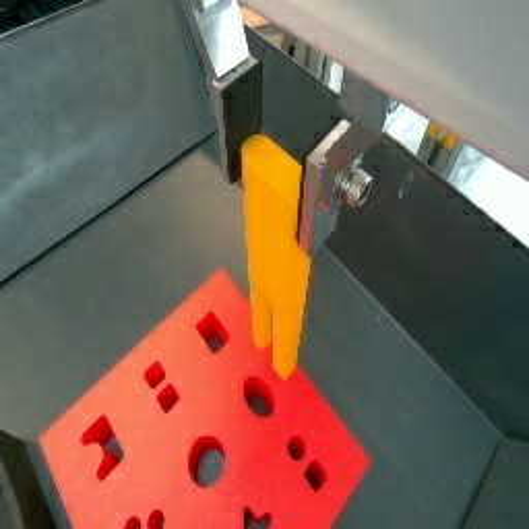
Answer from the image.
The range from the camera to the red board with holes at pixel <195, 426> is 326mm.
